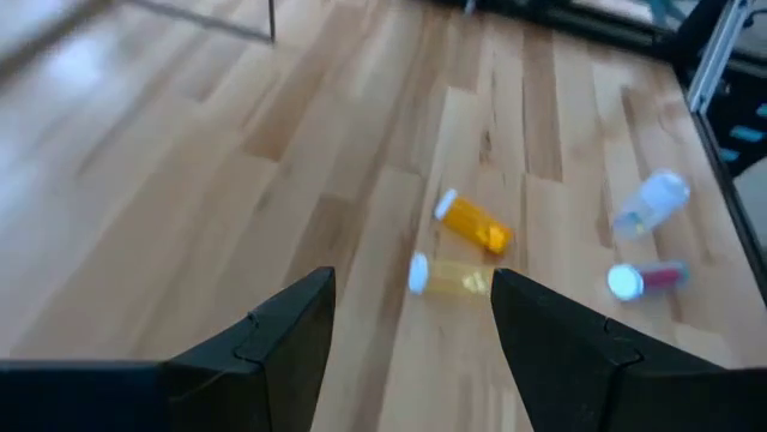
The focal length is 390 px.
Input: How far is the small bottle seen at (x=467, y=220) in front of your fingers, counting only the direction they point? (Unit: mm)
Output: Close to 204mm.
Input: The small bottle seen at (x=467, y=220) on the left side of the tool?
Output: no
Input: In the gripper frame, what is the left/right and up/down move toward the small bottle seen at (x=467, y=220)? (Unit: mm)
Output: Move the gripper 56mm right and 55mm down.
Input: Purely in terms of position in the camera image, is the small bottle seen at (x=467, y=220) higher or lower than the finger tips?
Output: The small bottle seen at (x=467, y=220) is higher in the camera image.
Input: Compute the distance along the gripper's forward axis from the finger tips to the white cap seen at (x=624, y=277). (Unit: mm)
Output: That'd be 179mm.
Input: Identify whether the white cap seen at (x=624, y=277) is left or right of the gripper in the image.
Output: I'm going with right.
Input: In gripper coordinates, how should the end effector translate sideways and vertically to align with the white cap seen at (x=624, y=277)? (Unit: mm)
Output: Shift 181mm right and 94mm down.
